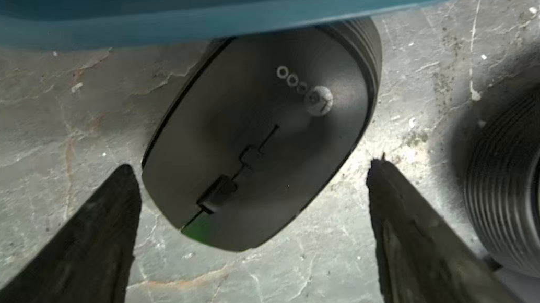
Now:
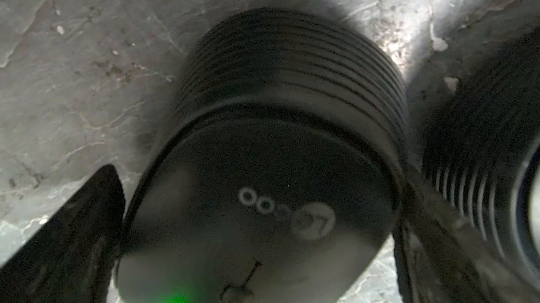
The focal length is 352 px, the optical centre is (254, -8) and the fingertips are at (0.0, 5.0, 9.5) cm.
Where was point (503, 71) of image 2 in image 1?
[515, 111]
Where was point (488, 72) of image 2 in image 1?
[505, 113]
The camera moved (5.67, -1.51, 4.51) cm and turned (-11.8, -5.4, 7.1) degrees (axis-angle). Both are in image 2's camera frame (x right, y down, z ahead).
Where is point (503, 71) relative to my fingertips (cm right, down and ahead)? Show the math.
Match in image 1: (515, 111)
Lens distortion: small
With the camera's turn undone = (515, 111) rotated by (11.8, 5.4, -7.1) degrees = (568, 5)
Parallax in y = 5 - 71 = -66 px
Pixels from centre = 5 - (-8) = 13 px
Depth = (focal length · move down - pixels from centre · move ahead) / parallax = (352 · (-1.51) - 13 · 4.51) / (-66) = (-531.52 - 58.63) / (-66) = -590.15 / (-66) = 8.9 cm
Right of the camera = (x - centre x) · depth / focal length = (503 - 254) · 8.9 / 352 = 6.3 cm
Down from the camera = (y - centre y) · depth / focal length = (71 - (-8)) · 8.9 / 352 = 2.0 cm
From the fingertips = (right, down, depth) - fingertips = (6.3, 2.0, 8.9) - (0.0, 5.0, 9.5) = (6.3, -3.0, -0.6) cm
Is that point where the fingertips would close? no
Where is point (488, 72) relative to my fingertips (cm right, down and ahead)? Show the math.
Match in image 1: (505, 113)
Lens distortion: small
With the camera's turn undone = (505, 113) rotated by (11.8, 5.4, -7.1) degrees = (556, 8)
Parallax in x = 556 - 488 = 68 px
Pixels from centre = 556 - 254 = 302 px
Depth = (focal length · move right - pixels from centre · move ahead) / parallax = (352 · 5.67 - 302 · 4.51) / 68 = (1995.84 - 1362.02) / 68 = 633.82 / 68 = 9.3 cm
Right of the camera = (x - centre x) · depth / focal length = (488 - 254) · 9.3 / 352 = 6.2 cm
Down from the camera = (y - centre y) · depth / focal length = (72 - (-8)) · 9.3 / 352 = 2.1 cm
From the fingertips = (right, down, depth) - fingertips = (6.2, 2.1, 9.3) - (0.0, 5.0, 9.5) = (6.2, -2.9, -0.2) cm
Is that point where the fingertips would close? no
